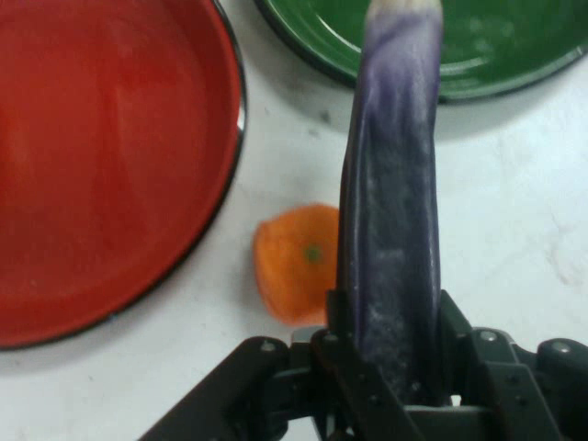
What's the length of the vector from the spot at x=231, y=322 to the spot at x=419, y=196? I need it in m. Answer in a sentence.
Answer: The straight-line distance between the spot at x=231, y=322 and the spot at x=419, y=196 is 0.154 metres.
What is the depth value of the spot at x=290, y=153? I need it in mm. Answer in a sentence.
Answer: The camera is separated from the spot at x=290, y=153 by 313 millimetres.
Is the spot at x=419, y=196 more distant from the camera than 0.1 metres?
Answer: yep
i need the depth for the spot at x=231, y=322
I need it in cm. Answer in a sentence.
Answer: The spot at x=231, y=322 sits 29.8 centimetres from the camera.
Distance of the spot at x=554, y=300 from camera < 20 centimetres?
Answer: nope
